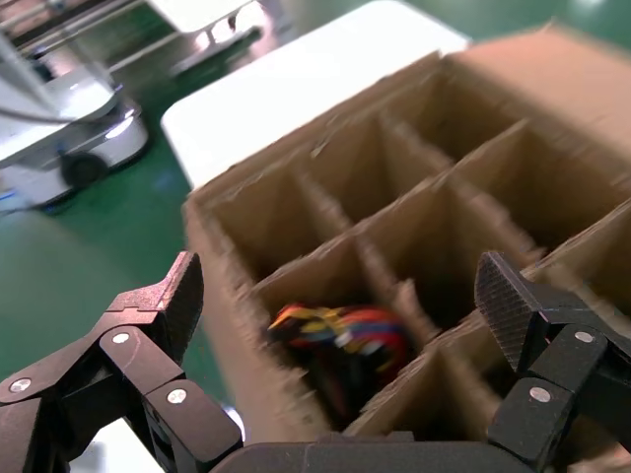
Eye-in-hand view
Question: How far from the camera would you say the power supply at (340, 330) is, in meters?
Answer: 0.263

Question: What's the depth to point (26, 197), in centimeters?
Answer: 188.0

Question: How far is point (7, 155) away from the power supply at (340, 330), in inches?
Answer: 75.8

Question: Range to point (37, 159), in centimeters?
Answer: 176.2

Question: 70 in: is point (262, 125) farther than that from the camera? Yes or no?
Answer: No

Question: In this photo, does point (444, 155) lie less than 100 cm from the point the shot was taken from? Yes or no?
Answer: Yes

